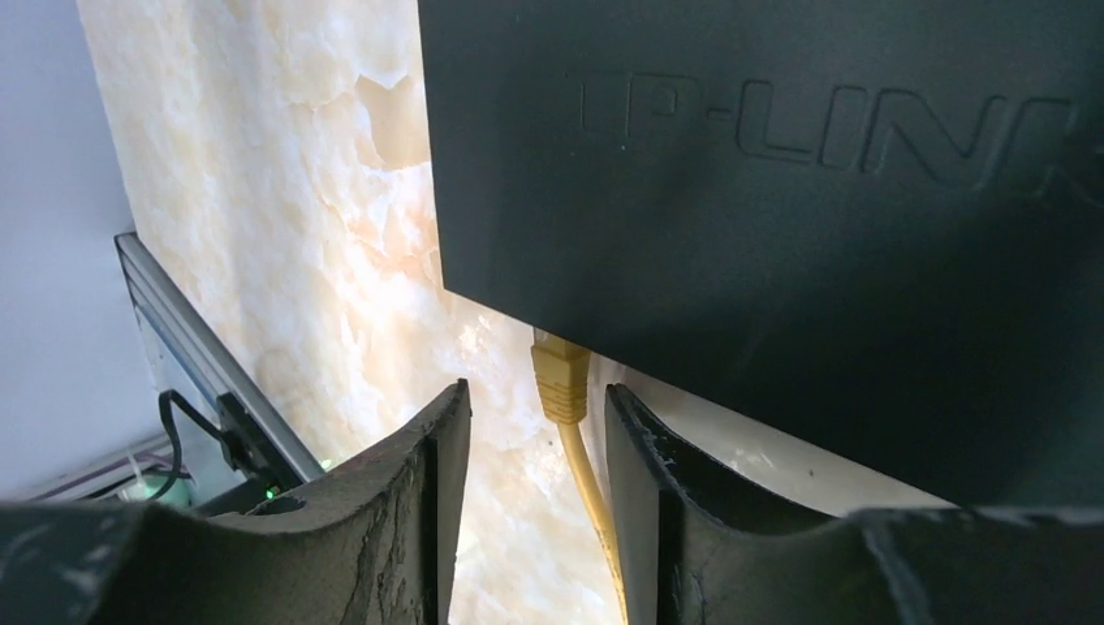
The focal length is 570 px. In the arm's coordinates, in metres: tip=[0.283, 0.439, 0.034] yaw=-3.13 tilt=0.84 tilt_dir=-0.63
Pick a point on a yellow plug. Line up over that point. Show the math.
Yellow plug: pixel (561, 358)
Where the gripper would land: (538, 393)
Offset right in the image ≈ 0.008 m
Offset up in the image ≈ 0.014 m
Image right, in the arm's axes = (cos(yaw), sin(yaw)) = (cos(-3.13), sin(-3.13)) = (-1.000, -0.012)
Image up, in the arm's axes = (-sin(yaw), cos(yaw)) = (0.012, -1.000)
Move = offset right × image right + offset up × image up = 0.008 × (-1.000, -0.012) + 0.014 × (0.012, -1.000) = (-0.008, -0.014) m
Target = tip + move = (0.283, 0.439) + (-0.008, -0.014) = (0.275, 0.425) m
Length of the move = √((-0.008)² + (-0.014)²) = 0.016 m
Lined up already (within 0.02 m)? 0.016 < 0.02, so yes
